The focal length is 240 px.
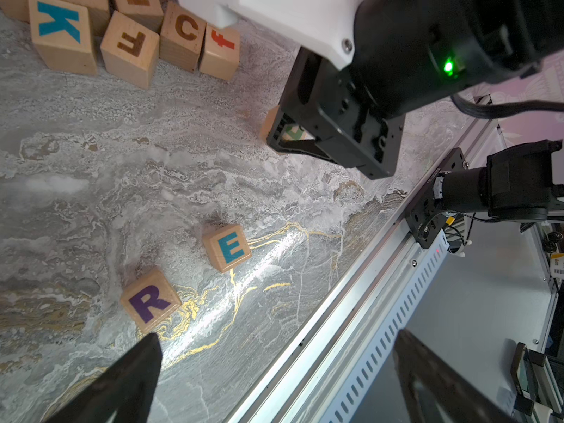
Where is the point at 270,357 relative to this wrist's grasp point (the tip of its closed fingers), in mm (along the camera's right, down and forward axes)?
(-10, 89, 145)

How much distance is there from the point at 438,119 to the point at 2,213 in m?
0.56

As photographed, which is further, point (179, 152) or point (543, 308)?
point (543, 308)

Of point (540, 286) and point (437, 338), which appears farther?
point (540, 286)

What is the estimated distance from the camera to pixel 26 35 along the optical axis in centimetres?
16.0

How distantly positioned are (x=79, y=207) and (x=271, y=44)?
0.23 meters

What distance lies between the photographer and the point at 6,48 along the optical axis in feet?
0.51

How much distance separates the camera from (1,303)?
14.9 cm

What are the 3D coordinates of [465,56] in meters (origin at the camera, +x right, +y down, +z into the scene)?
(0.067, -0.053, 0.087)

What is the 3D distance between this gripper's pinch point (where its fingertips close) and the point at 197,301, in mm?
137

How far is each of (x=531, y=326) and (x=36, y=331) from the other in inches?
35.13

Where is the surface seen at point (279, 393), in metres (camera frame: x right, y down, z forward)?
(-0.003, 0.174, 0.245)

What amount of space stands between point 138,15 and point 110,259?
171 mm

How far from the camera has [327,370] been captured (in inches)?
10.86

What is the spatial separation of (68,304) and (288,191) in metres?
0.20

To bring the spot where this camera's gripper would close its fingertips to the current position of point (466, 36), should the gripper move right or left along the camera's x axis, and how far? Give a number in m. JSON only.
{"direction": "right", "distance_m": 0.066}

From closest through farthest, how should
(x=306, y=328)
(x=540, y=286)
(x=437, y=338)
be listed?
(x=306, y=328), (x=437, y=338), (x=540, y=286)

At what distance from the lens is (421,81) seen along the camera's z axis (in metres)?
0.10

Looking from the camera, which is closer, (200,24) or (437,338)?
(200,24)

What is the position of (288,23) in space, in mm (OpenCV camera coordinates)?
(3, -72, 96)

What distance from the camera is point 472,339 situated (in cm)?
43.7

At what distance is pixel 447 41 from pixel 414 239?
33.1cm

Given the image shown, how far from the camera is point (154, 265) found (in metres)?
0.19

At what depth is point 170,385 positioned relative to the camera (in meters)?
0.20

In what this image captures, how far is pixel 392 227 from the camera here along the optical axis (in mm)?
347

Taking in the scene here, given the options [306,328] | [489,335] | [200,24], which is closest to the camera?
[200,24]

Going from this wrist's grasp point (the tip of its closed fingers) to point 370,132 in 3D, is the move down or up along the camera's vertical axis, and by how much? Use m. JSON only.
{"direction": "up", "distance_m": 0.089}
